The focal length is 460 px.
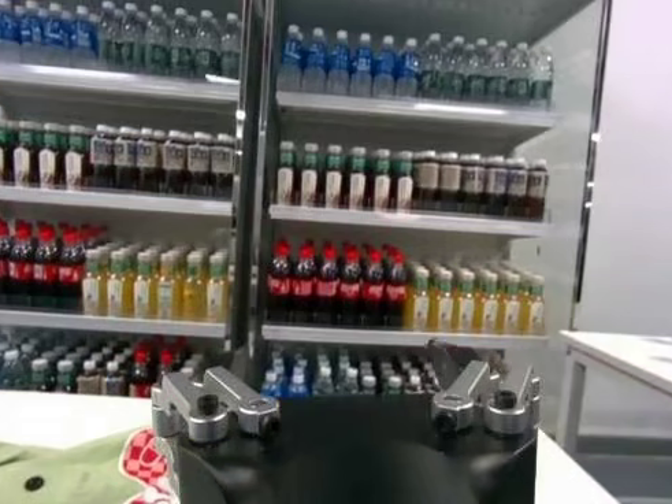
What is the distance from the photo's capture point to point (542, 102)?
1450mm

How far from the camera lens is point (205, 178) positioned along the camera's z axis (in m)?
1.356

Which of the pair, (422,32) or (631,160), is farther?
(631,160)

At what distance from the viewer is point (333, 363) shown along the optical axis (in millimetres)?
1491

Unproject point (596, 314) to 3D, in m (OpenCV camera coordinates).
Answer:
(1.161, 0.279, 2.026)

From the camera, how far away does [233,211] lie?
121.3cm

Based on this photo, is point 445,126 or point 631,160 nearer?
point 445,126

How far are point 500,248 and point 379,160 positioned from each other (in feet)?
2.120

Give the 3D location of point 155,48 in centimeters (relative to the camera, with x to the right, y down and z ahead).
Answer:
(-53.8, -60.4, 134.3)

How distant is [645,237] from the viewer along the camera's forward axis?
2.020 meters

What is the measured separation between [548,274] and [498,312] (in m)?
0.202

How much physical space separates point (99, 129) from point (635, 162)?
2126 millimetres

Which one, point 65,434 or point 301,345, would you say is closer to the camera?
point 65,434

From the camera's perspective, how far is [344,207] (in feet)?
4.570

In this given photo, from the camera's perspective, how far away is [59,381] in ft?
4.250

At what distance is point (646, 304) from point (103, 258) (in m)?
2.212

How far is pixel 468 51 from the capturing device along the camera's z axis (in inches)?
56.08

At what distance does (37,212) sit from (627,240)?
2380 millimetres

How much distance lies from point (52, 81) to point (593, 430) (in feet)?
8.271

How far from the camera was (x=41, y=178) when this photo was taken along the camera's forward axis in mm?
1310

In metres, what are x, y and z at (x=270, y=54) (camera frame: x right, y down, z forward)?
(-0.177, -0.530, 1.220)

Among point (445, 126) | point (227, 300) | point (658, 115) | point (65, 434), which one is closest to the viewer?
point (65, 434)

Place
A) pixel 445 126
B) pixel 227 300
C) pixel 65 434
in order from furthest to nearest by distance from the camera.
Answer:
pixel 445 126, pixel 227 300, pixel 65 434
